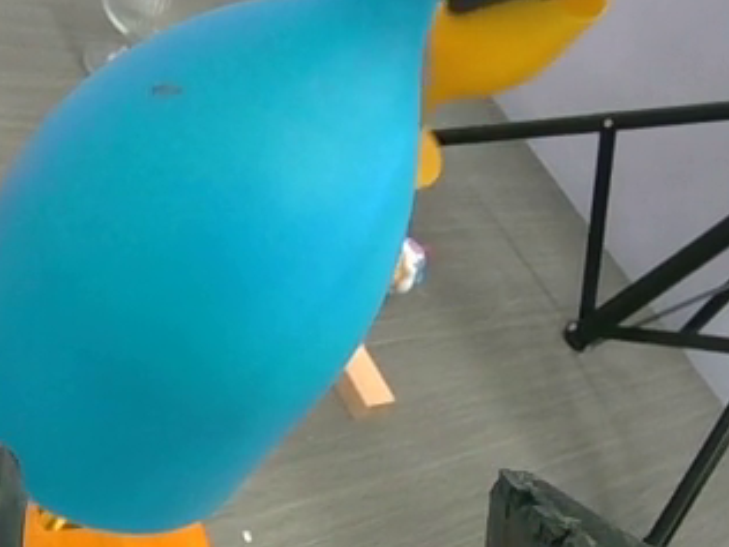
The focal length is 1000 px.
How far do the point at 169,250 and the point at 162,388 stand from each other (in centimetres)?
2.6

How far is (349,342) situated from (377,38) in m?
0.055

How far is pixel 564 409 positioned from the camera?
2.265 ft

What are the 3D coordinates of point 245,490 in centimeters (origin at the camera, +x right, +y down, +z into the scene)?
(-5.8, 10.5, 47.4)

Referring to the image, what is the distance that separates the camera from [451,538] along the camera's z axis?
536 millimetres

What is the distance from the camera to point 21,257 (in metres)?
0.178

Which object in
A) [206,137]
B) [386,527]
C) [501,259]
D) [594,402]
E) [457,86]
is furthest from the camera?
[501,259]

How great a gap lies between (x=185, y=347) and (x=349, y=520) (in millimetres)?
351

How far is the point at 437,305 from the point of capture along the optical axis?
68.1 centimetres

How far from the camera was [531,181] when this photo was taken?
907 millimetres

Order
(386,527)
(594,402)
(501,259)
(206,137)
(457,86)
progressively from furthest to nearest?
(501,259)
(594,402)
(457,86)
(386,527)
(206,137)

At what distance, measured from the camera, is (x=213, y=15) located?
0.181 metres

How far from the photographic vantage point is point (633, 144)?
93.6 cm

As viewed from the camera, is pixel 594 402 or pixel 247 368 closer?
pixel 247 368

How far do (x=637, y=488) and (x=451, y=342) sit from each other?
0.538ft

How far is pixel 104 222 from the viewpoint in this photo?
17.0 centimetres

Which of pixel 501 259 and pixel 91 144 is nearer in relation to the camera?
pixel 91 144

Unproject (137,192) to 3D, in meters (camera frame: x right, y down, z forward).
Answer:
(-0.039, -0.014, 0.168)

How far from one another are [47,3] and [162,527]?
524mm

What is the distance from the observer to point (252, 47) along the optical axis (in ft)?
0.561

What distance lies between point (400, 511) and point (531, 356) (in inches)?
8.60

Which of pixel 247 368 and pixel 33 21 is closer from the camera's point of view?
pixel 247 368

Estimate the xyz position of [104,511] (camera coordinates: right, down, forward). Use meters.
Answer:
(-0.053, 0.049, 0.197)
